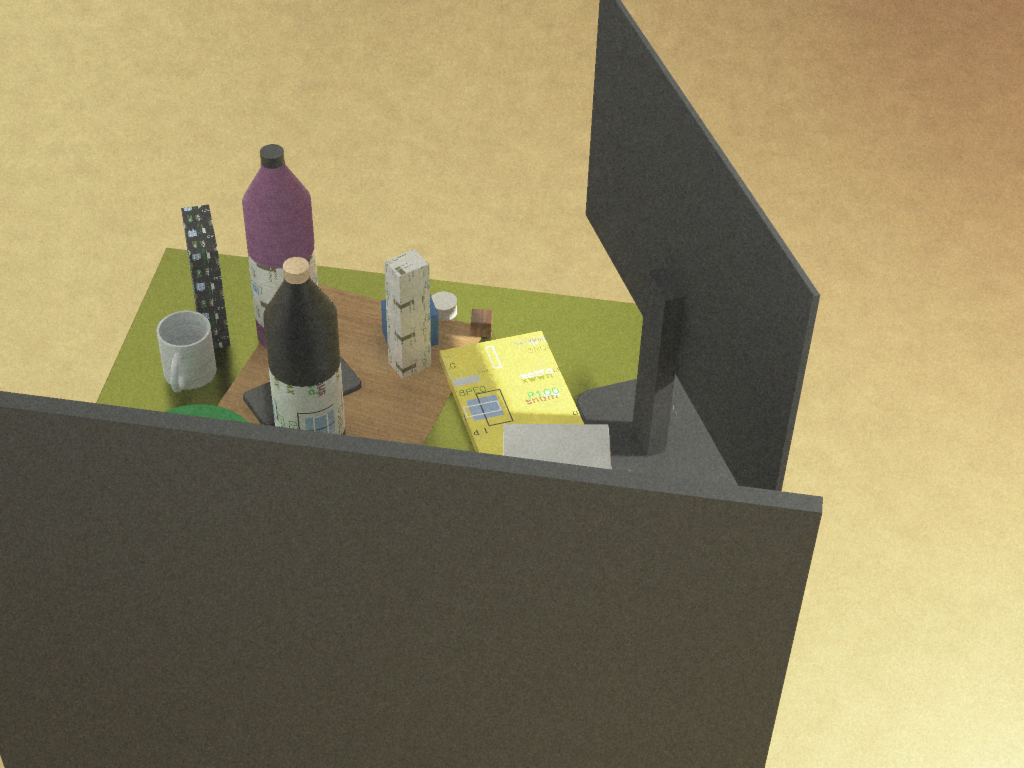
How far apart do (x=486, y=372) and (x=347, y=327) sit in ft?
0.718

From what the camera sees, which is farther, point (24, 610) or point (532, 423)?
point (532, 423)

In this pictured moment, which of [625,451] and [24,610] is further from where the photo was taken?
[625,451]

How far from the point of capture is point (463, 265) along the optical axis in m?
3.659

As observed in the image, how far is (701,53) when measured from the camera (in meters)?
4.227

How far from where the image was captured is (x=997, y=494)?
323.5 cm

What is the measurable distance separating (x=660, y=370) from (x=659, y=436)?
12.1 cm

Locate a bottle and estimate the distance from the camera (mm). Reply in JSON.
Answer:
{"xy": [275, 228], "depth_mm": 2197}

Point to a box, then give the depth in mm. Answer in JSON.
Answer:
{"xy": [408, 313], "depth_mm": 2250}

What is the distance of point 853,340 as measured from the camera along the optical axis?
3521mm

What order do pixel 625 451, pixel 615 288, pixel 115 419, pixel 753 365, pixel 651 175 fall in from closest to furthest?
pixel 115 419
pixel 753 365
pixel 651 175
pixel 625 451
pixel 615 288

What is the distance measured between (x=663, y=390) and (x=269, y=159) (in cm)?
56.6

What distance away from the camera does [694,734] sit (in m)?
1.869

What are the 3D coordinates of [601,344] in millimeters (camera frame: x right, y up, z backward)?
(123, 54, -2383)

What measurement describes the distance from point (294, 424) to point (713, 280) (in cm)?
55.9

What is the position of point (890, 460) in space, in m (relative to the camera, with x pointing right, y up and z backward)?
(0.718, -0.145, -3.290)

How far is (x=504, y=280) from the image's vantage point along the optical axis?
3628 mm

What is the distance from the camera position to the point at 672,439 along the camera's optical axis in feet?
7.369

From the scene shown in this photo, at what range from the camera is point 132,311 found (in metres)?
3.538
